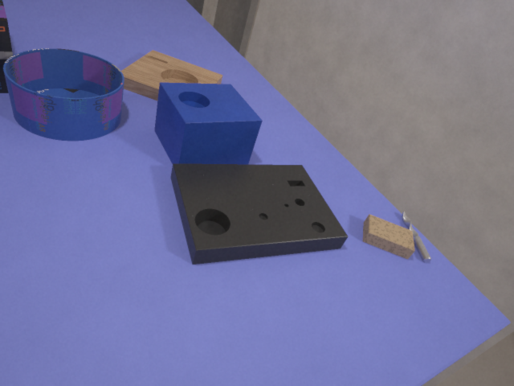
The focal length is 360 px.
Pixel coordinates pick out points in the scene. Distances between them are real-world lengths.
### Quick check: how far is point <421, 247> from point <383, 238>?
5 centimetres

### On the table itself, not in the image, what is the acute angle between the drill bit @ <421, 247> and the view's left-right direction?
87°

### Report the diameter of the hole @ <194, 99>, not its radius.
3 centimetres

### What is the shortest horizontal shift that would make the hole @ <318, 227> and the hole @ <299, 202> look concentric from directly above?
4 centimetres

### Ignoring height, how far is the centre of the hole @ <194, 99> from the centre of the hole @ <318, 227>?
18 centimetres

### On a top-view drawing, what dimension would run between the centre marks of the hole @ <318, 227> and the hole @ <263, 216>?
6 centimetres

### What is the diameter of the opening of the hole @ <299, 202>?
1 centimetre

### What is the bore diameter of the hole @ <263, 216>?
1 centimetre

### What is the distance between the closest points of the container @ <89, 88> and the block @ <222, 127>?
4 centimetres

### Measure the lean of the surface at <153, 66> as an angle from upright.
90°

